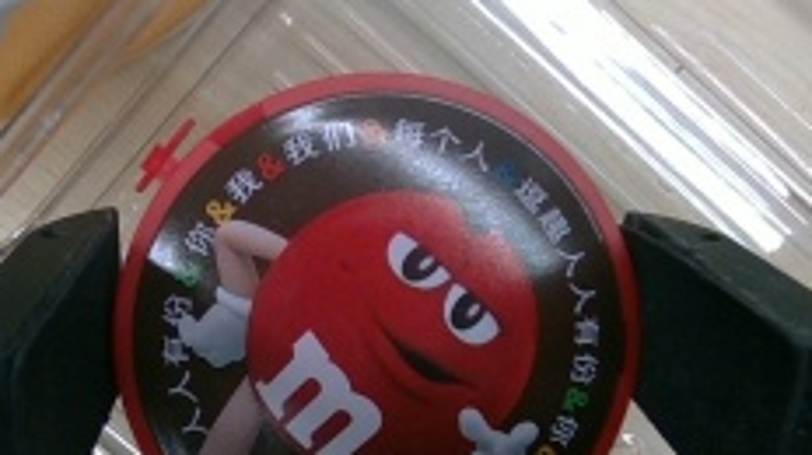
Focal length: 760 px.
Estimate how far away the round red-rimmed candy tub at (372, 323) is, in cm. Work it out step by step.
True size ≈ 5.4 cm
Edge pixels: (117, 332), (638, 332)
Size in pixels = 638 - 117 = 521 px
Depth = focal length * true size / size in pixels = 760 * 5.4 / 521 = 7.9 cm
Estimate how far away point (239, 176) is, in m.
0.078
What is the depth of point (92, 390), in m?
0.081
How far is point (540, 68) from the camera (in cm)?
17.0
